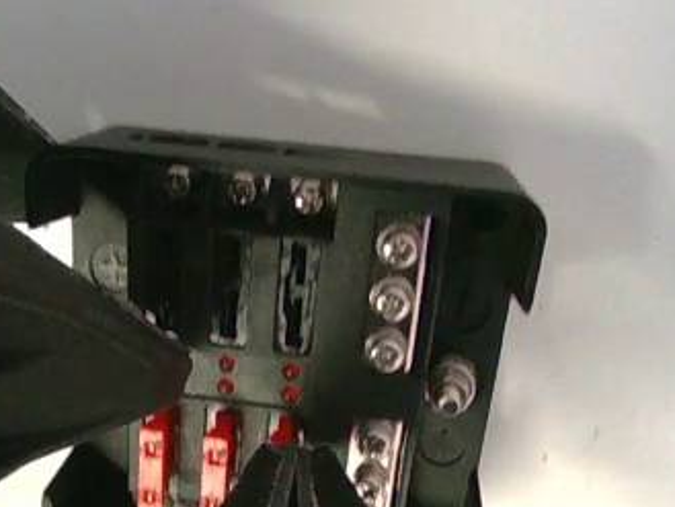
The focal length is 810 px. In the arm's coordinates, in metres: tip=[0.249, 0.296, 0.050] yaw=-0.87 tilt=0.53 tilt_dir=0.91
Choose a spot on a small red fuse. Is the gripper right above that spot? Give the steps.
Small red fuse: at (224, 436)
Spot straight below the gripper: (290, 427)
Offset right in the image ~ -0.013 m
Offset up in the image ~ 0.000 m
Image right, in the arm's axes = (cos(yaw), sin(yaw)) = (cos(-0.87), sin(-0.87)) = (0.645, -0.764)
Image up, in the arm's axes = (-sin(yaw), cos(yaw)) = (0.764, 0.645)
Move = offset right * image right + offset up * image up = -0.013 * (0.645, -0.764) + 0.000 * (0.764, 0.645) = (-0.008, 0.010) m
New position = tip + move = (0.249, 0.296) + (-0.008, 0.010) = (0.241, 0.306) m
Length of the move = sqrt((-0.008)**2 + 0.010**2) = 0.013 m
Lined up (within 0.02 m)? 0.013 < 0.02, so yes
